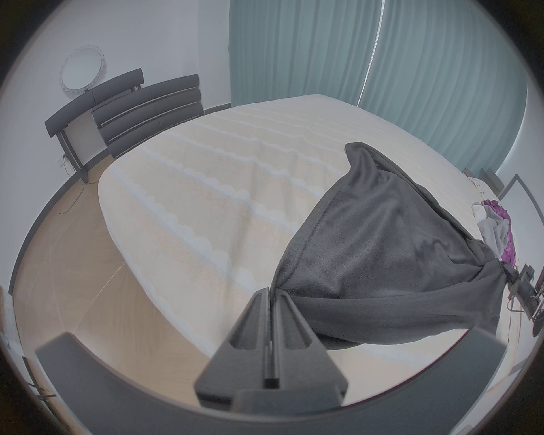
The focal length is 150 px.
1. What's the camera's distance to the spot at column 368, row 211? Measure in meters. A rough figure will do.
0.17 m.
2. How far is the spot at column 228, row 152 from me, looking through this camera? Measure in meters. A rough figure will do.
0.25 m.
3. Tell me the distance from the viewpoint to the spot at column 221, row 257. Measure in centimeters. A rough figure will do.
14 cm.
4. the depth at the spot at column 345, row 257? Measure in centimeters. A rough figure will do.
13 cm.
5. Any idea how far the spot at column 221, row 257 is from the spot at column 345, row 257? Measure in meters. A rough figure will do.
0.12 m.
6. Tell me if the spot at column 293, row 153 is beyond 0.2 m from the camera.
Yep.
